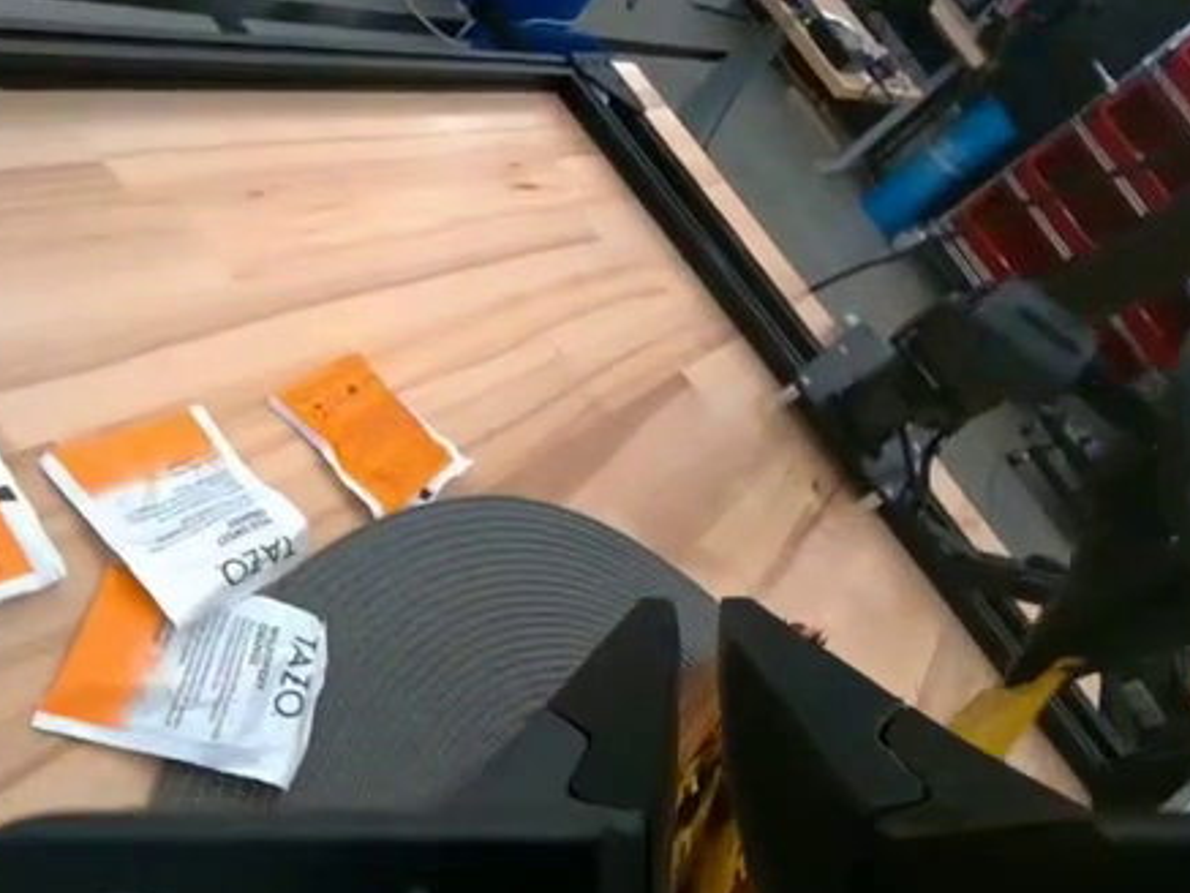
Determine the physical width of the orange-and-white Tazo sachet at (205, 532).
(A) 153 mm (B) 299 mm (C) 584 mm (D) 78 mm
(D) 78 mm
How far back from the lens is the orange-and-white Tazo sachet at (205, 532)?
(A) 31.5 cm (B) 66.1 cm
(A) 31.5 cm
